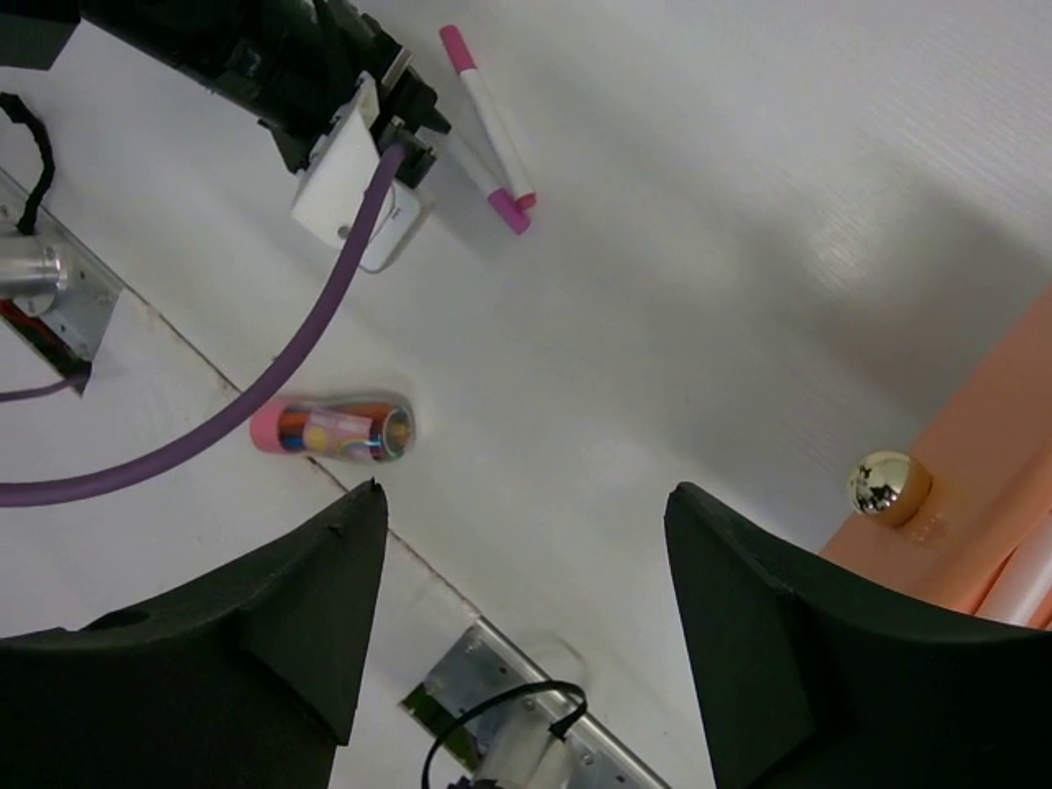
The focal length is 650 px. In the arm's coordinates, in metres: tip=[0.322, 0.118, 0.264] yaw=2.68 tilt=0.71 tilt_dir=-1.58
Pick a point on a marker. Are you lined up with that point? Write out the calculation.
Marker: pixel (451, 33)
Spot straight below the gripper: (684, 341)
Error right in the image ≈ -0.152 m
Error up in the image ≈ 0.189 m
Image right, in the arm's axes = (cos(yaw), sin(yaw)) = (cos(2.68), sin(2.68)) = (-0.895, 0.445)
Image up, in the arm's axes = (-sin(yaw), cos(yaw)) = (-0.445, -0.895)
Move = error right × image right + error up × image up = -0.152 × (-0.895, 0.445) + 0.189 × (-0.445, -0.895) = (0.052, -0.237) m
Goal = tip + move = (0.322, 0.118) + (0.052, -0.237) = (0.374, -0.119) m
Distance to move = √(0.052² + (-0.237)²) = 0.243 m
Lined up (within 0.02 m)? 0.243 ≥ 0.02, so no
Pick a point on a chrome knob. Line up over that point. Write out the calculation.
Chrome knob: pixel (890, 484)
Spot straight below the gripper: (684, 341)
Error right in the image ≈ 0.087 m
Error up in the image ≈ -0.010 m
Image right, in the arm's axes = (cos(yaw), sin(yaw)) = (cos(2.68), sin(2.68)) = (-0.895, 0.445)
Image up, in the arm's axes = (-sin(yaw), cos(yaw)) = (-0.445, -0.895)
Move = error right × image right + error up × image up = 0.087 × (-0.895, 0.445) + (-0.010) × (-0.445, -0.895) = (-0.073, 0.048) m
Goal = tip + move = (0.322, 0.118) + (-0.073, 0.048) = (0.249, 0.166) m
Distance to move = √((-0.073)² + 0.048²) = 0.087 m
Lined up already (within 0.02 m)? 0.087 ≥ 0.02, so no
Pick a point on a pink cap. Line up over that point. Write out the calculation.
Pink cap: pixel (502, 201)
Spot straight below the gripper: (684, 341)
Error right in the image ≈ -0.119 m
Error up in the image ≈ 0.086 m
Image right, in the arm's axes = (cos(yaw), sin(yaw)) = (cos(2.68), sin(2.68)) = (-0.895, 0.445)
Image up, in the arm's axes = (-sin(yaw), cos(yaw)) = (-0.445, -0.895)
Move = error right × image right + error up × image up = -0.119 × (-0.895, 0.445) + 0.086 × (-0.445, -0.895) = (0.068, -0.130) m
Goal = tip + move = (0.322, 0.118) + (0.068, -0.130) = (0.390, -0.012) m
Distance to move = √(0.068² + (-0.130)²) = 0.147 m
Lined up already (within 0.02 m)? 0.147 ≥ 0.02, so no
